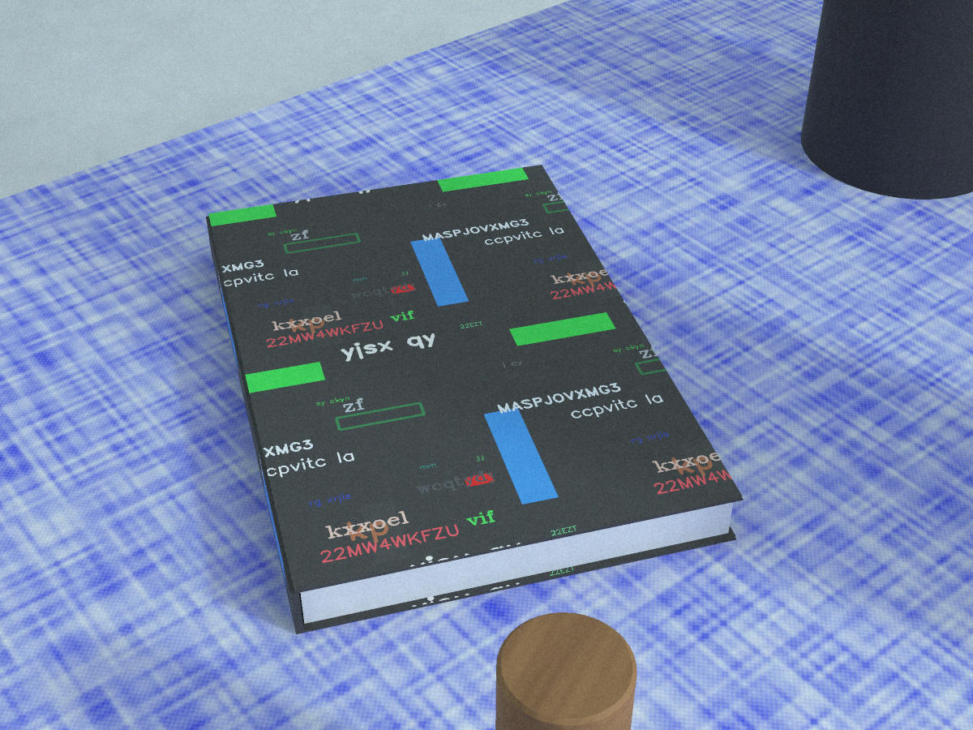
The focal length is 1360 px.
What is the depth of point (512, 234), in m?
0.446
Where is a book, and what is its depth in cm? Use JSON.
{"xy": [452, 397], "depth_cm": 38.3}
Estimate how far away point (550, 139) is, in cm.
52.6
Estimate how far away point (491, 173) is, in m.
0.476
